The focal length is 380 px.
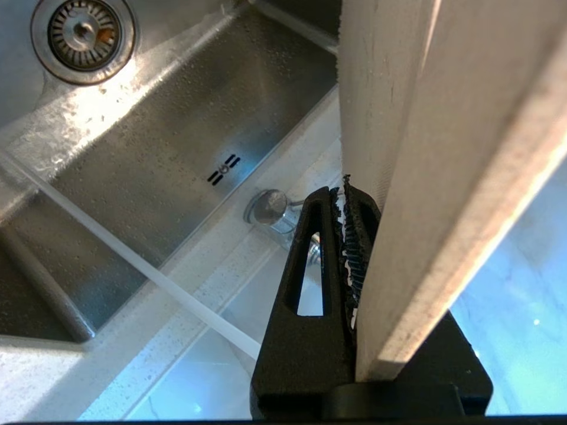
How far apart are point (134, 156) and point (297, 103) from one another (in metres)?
0.231

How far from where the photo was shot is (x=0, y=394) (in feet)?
1.133

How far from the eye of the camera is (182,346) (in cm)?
51.9

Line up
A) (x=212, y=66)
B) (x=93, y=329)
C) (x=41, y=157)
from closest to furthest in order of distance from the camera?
(x=93, y=329) < (x=41, y=157) < (x=212, y=66)

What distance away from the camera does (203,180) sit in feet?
1.637

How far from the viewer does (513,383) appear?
45.5 centimetres

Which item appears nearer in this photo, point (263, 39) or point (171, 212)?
point (171, 212)

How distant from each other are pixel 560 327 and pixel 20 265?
684 mm

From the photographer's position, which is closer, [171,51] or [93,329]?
[93,329]

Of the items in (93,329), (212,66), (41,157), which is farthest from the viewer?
(212,66)

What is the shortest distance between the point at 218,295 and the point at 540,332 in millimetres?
436

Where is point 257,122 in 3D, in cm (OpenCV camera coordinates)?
(-3.7, -12.3, 52.3)

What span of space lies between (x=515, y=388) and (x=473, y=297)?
0.394 ft

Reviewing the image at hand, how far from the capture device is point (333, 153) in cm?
59.4

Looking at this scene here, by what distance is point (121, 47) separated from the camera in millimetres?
486

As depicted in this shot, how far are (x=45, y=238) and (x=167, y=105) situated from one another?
0.757 ft

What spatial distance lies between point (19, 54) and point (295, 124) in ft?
1.028

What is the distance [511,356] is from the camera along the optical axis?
0.468 metres

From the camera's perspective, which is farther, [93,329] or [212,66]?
[212,66]

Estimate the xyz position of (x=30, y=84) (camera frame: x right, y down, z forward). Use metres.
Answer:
(-0.279, -0.142, 0.432)

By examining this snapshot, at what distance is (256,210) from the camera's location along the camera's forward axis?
0.473m

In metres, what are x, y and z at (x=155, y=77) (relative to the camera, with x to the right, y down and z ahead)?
(-0.180, -0.190, 0.541)

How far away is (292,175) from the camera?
0.557 meters
